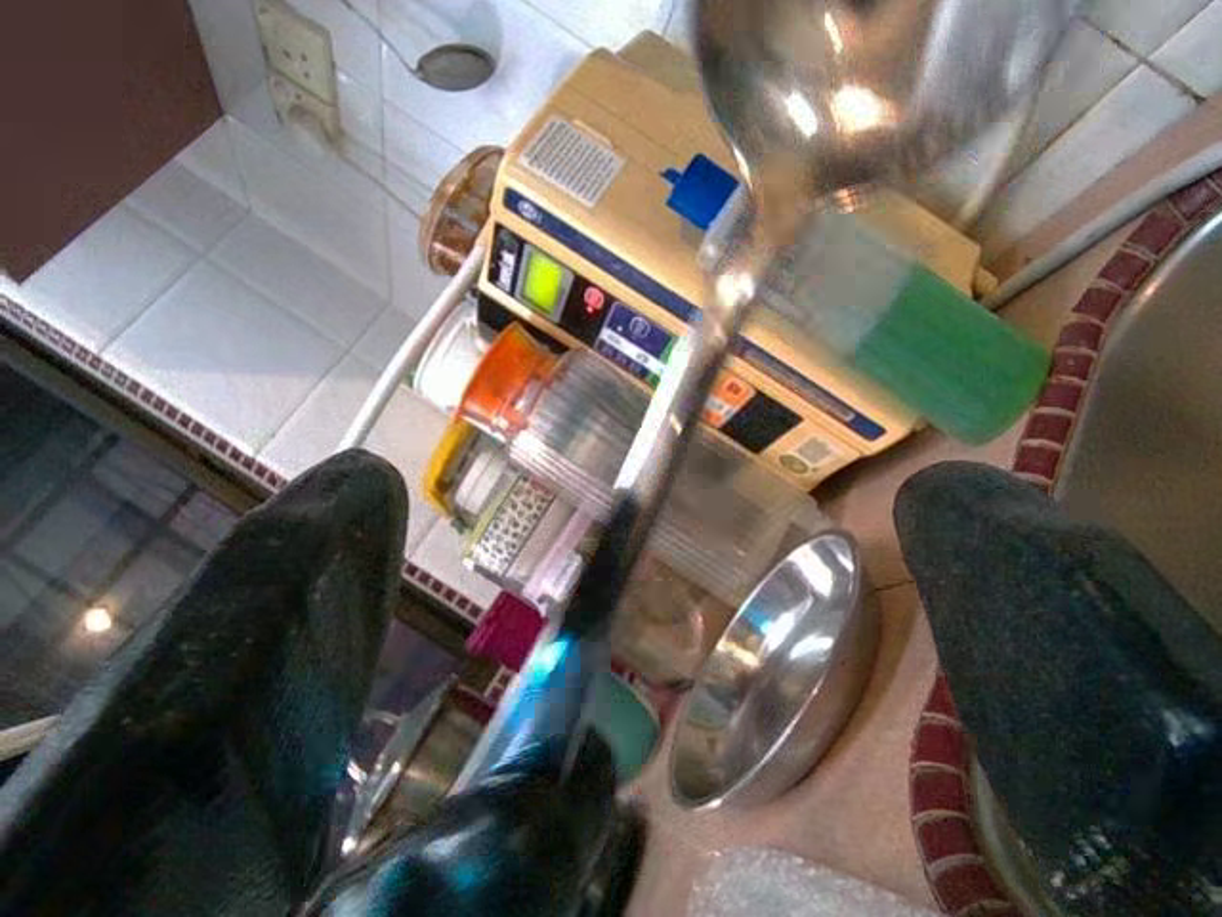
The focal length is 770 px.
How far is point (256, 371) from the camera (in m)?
1.06
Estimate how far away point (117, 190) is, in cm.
88.6
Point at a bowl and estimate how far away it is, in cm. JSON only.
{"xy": [778, 686], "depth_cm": 42.5}
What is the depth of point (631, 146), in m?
0.42
